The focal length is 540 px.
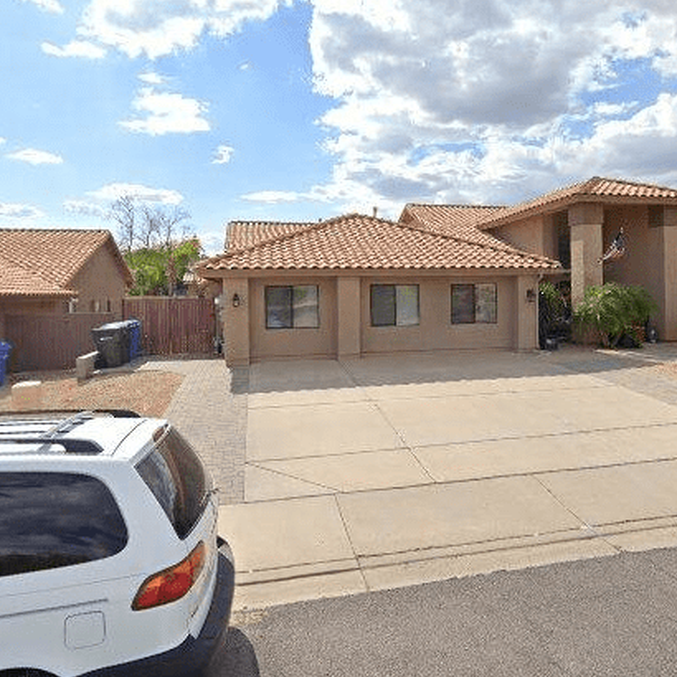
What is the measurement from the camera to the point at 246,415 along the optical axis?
1031 cm

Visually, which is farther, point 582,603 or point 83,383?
point 83,383

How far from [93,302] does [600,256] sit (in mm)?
21295

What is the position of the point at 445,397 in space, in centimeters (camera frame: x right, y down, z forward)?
(221, 118, 1117)

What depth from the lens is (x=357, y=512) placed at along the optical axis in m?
6.05

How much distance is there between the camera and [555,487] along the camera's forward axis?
6.48 m

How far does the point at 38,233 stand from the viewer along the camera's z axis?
25266 millimetres

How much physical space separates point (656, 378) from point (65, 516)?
507 inches

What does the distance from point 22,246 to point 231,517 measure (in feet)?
73.6

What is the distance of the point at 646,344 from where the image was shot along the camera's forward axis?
18.0 meters

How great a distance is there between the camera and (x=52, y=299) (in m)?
18.3

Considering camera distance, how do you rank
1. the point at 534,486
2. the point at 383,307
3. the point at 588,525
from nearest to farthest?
1. the point at 588,525
2. the point at 534,486
3. the point at 383,307

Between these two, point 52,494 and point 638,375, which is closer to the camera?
point 52,494

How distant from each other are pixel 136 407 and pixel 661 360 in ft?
44.4

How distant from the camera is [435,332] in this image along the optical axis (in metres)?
17.0

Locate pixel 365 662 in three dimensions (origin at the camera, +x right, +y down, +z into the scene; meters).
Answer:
(0.19, 2.09, 3.69)

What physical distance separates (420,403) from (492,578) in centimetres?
609

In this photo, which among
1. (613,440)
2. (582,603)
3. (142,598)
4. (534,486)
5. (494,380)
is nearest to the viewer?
(142,598)

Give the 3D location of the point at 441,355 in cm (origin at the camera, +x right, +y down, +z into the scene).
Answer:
(315, 49, 1636)

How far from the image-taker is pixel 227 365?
52.1 ft

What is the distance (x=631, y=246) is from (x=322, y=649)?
20233 mm

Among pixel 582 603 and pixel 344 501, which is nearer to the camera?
pixel 582 603

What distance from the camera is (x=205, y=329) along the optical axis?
761 inches
